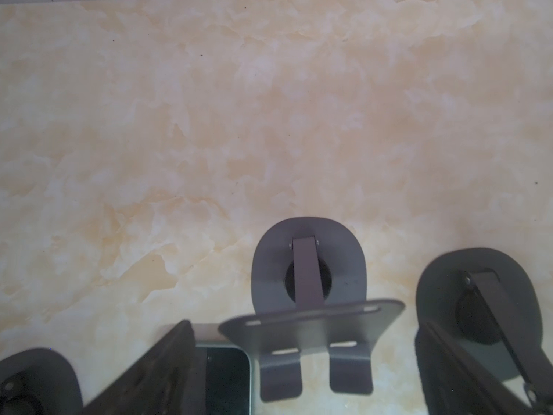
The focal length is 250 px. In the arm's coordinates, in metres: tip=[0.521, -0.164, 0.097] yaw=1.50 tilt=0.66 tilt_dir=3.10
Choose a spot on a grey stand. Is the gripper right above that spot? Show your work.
Grey stand: at (297, 331)
Spot straight below the gripper: (302, 336)
Error right in the picture ≈ -0.001 m
Error up in the picture ≈ 0.005 m
Picture right, in the arm's axes = (cos(yaw), sin(yaw)) = (cos(1.50), sin(1.50)) = (0.071, 0.997)
Picture up, in the arm's axes = (-sin(yaw), cos(yaw)) = (-0.997, 0.071)
Move = error right · picture right + error up · picture up = -0.001 · (0.071, 0.997) + 0.005 · (-0.997, 0.071) = (-0.005, -0.001) m
Goal = tip + move = (0.521, -0.164) + (-0.005, -0.001) = (0.516, -0.165) m
Length of the move = √((-0.005)² + (-0.001)²) = 0.005 m
Lined up (within 0.02 m)? 0.005 < 0.02, so yes
